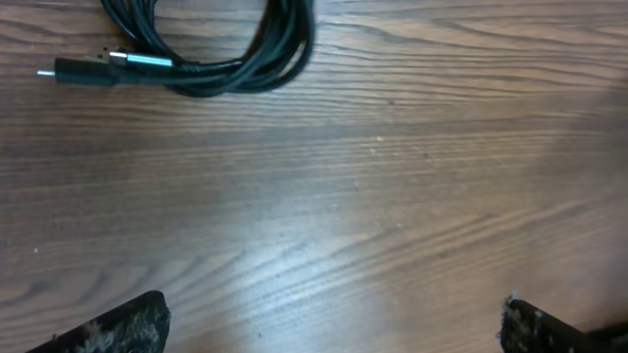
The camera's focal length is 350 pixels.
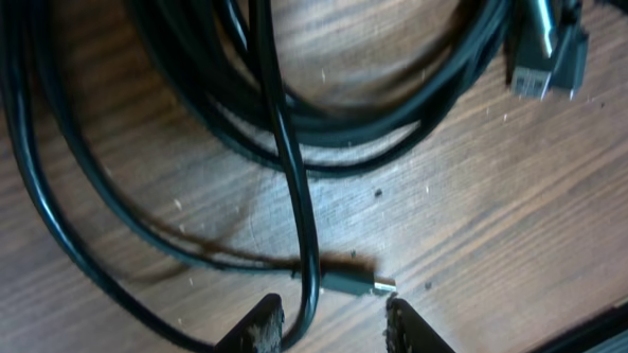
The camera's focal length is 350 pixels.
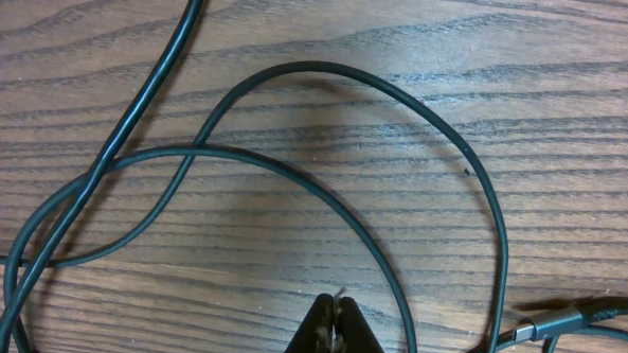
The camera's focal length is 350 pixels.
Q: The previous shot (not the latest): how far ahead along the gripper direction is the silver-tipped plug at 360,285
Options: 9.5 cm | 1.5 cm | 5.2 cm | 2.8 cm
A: 5.2 cm
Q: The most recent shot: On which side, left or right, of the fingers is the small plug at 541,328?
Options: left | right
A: right
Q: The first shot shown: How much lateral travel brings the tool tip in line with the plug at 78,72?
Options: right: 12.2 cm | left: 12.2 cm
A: left: 12.2 cm
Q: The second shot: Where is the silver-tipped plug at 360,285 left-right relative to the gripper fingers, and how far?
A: right: 1.0 cm
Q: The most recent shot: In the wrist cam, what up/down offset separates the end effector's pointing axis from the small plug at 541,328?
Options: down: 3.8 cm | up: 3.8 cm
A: down: 3.8 cm
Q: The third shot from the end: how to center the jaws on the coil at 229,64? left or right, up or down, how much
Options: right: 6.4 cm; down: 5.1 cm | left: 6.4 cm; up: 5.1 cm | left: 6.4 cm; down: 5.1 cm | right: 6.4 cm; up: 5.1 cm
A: left: 6.4 cm; up: 5.1 cm
